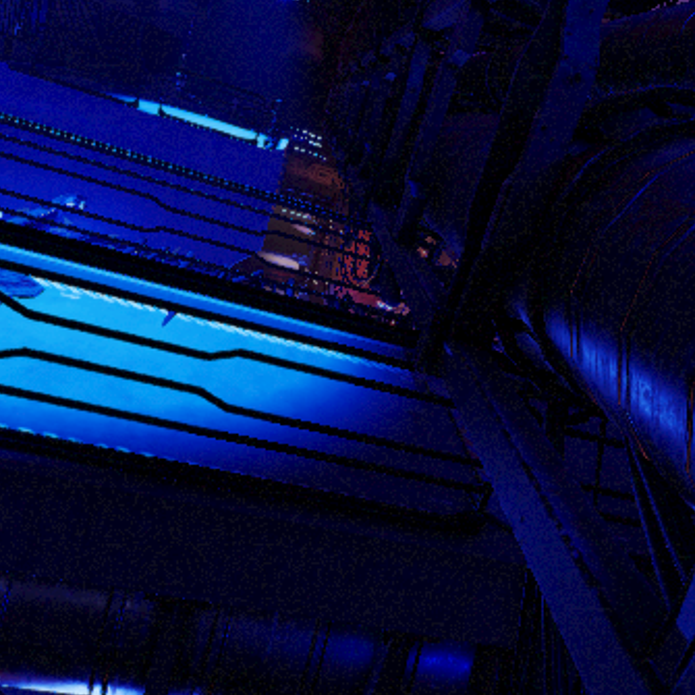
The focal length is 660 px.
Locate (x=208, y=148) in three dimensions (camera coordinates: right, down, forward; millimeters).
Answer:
(-3571, -5231, 18041)

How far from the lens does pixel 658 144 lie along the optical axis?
9.41 feet

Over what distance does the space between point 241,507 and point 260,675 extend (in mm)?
1604

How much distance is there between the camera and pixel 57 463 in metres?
3.95

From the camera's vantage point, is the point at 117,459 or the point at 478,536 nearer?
the point at 117,459

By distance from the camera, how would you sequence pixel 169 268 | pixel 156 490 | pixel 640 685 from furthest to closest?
pixel 156 490 > pixel 169 268 > pixel 640 685

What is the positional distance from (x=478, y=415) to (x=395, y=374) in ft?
15.1

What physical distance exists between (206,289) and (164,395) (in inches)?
77.7

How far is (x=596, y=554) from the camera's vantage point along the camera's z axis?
174 centimetres

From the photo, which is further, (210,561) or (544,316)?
(210,561)

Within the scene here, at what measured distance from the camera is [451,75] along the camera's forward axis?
17.6ft

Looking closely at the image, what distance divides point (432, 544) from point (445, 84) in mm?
3620

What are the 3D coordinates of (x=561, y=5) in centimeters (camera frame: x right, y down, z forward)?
(104, -164, 315)

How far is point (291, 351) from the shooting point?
706 centimetres

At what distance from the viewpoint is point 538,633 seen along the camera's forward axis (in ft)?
14.4

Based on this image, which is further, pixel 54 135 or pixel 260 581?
pixel 54 135

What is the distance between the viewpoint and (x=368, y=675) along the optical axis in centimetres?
486

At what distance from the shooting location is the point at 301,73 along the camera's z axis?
44.6 metres

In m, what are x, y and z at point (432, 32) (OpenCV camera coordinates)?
(0.99, -3.54, 7.48)

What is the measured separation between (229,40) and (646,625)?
47.7 meters

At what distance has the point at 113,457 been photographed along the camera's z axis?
404cm

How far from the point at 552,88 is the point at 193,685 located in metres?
4.49

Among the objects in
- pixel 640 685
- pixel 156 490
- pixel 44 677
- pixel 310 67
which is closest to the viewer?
pixel 640 685
